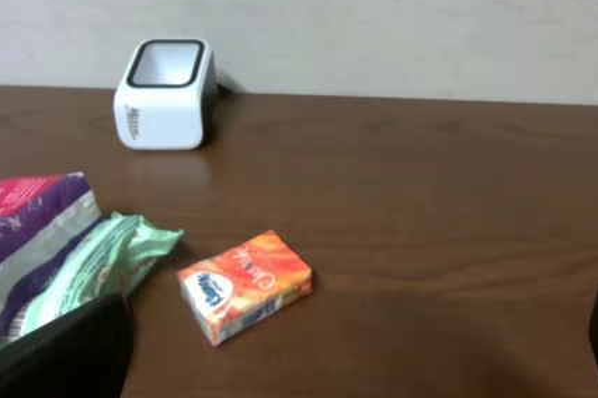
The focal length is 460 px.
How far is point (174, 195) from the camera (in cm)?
41.3
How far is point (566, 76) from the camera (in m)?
0.592
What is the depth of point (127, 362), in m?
0.091
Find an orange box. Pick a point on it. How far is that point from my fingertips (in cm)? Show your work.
Where the fingertips would meet: at (352, 333), depth ≈ 9.5 cm
Orange box: at (240, 285), depth ≈ 28.5 cm
Ahead = object depth − fingertip depth = 28.5 − 9.5 = 19.0 cm
Right of the fingertips ≈ -7.1 cm
Down from the fingertips ≈ 4.0 cm
Straight-line distance = √(ahead² + right² + down²) = √(19.0² + (-7.1)² + 4.0²) = 20.7 cm
